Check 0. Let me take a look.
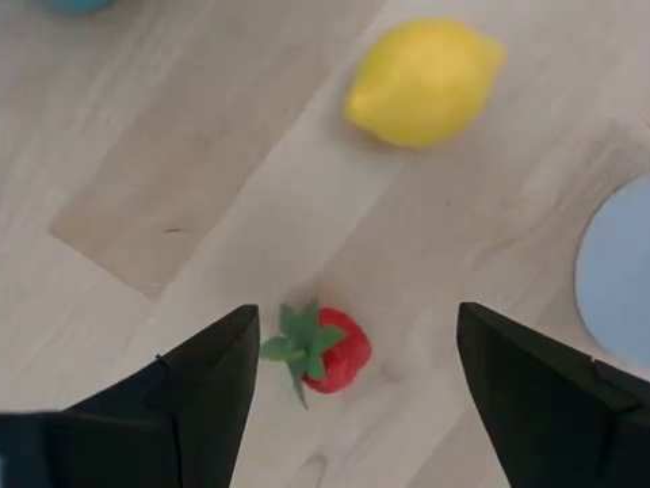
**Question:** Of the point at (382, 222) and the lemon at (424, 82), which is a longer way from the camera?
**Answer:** the point at (382, 222)

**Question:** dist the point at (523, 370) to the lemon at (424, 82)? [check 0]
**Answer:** 10.1 centimetres

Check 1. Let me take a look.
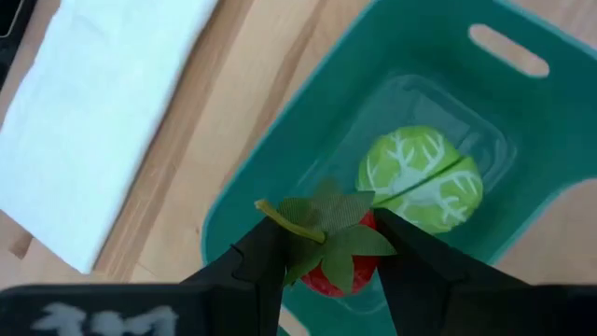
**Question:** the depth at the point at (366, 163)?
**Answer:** 13.8 centimetres

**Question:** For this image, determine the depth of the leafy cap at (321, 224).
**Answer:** 8.9 centimetres

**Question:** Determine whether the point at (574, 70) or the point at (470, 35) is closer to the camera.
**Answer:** the point at (574, 70)

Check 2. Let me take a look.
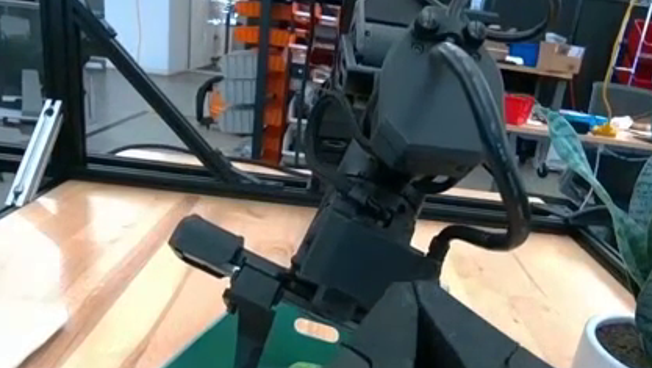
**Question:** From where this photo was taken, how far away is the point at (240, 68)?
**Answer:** 270.8 centimetres

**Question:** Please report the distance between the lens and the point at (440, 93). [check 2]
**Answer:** 23.2 centimetres

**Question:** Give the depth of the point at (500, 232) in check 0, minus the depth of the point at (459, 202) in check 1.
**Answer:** 7.3 centimetres

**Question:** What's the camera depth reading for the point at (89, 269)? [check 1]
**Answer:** 21.3 centimetres

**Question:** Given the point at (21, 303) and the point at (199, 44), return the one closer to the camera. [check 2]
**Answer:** the point at (21, 303)

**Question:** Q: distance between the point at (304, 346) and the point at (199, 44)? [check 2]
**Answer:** 507.6 centimetres

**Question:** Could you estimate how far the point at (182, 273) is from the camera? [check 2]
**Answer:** 49.5 centimetres

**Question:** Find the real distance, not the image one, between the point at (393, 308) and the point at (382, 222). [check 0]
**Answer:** 3.7 centimetres

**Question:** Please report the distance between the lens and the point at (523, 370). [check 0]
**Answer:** 7.7 centimetres

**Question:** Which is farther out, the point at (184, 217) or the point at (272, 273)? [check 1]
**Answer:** the point at (184, 217)

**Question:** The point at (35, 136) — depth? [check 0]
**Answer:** 15.9 centimetres

